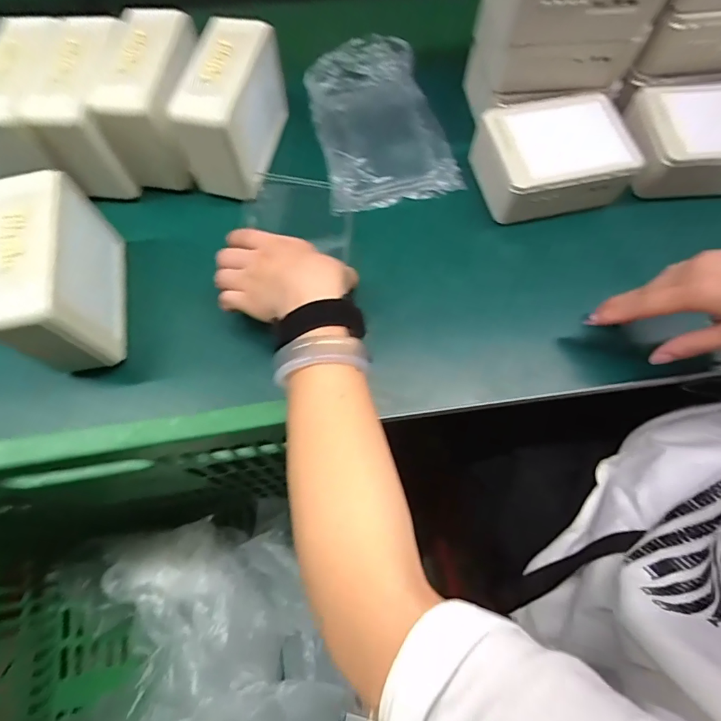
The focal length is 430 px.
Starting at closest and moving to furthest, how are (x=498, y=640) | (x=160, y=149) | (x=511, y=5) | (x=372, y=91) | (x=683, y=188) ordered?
(x=498, y=640) < (x=511, y=5) < (x=160, y=149) < (x=683, y=188) < (x=372, y=91)

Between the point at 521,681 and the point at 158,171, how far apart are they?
0.499 m

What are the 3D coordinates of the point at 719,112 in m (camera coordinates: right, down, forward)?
(0.363, -0.251, 0.432)

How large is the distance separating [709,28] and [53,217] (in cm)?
61.6

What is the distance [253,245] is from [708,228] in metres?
0.494

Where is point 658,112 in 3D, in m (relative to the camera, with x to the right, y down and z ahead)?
(0.306, -0.255, 0.439)

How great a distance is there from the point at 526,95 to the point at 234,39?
292 millimetres

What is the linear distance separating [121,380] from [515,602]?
461 millimetres

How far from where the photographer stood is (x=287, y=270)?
323mm

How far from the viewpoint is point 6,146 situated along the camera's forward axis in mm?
389

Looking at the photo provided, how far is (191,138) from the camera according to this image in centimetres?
38.8

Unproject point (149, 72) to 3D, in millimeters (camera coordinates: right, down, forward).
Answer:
(-190, -260, 385)

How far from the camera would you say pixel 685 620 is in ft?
0.859

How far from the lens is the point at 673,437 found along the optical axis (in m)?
0.446

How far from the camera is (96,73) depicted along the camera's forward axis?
0.388 meters

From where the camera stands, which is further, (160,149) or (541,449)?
(541,449)

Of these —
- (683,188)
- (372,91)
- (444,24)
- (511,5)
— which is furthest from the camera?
(444,24)

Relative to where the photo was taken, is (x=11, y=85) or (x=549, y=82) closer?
(x=11, y=85)

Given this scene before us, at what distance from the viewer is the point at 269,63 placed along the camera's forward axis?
0.438 meters

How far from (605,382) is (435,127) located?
338 millimetres

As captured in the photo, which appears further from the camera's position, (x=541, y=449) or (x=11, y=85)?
(x=541, y=449)

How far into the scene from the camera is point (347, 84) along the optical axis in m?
0.505

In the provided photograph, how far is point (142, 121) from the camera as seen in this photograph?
377 millimetres
